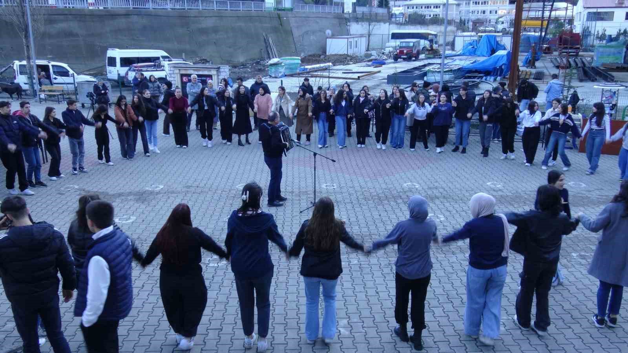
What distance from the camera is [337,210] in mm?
9227

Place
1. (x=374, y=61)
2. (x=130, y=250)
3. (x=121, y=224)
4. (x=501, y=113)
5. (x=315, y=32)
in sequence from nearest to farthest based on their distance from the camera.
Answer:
(x=130, y=250) < (x=121, y=224) < (x=501, y=113) < (x=374, y=61) < (x=315, y=32)

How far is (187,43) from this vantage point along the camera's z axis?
4053 cm

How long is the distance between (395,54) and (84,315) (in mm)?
43058

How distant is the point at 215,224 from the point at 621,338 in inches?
226

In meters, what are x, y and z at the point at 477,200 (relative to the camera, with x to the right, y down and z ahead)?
(1.47, 0.21, 4.69)

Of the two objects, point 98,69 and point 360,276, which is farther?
point 98,69

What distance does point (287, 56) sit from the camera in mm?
48344

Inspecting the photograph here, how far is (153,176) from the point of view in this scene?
37.2 ft

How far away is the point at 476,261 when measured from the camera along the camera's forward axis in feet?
15.6

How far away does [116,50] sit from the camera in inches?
1135

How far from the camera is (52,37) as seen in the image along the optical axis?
111ft

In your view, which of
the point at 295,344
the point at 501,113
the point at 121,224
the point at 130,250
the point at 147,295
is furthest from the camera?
the point at 501,113

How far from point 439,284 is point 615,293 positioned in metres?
1.89

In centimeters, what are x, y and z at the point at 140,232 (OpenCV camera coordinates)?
(-269, 87, 811)

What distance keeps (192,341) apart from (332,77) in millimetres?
26009

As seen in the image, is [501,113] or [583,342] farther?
[501,113]

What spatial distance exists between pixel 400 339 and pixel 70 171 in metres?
9.21

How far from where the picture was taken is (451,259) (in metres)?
7.20

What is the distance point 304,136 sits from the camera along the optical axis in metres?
15.7

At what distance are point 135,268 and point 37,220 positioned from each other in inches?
106

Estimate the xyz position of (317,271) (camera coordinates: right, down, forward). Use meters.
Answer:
(0.03, 0.84, 4.66)

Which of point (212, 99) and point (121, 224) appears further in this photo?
point (212, 99)
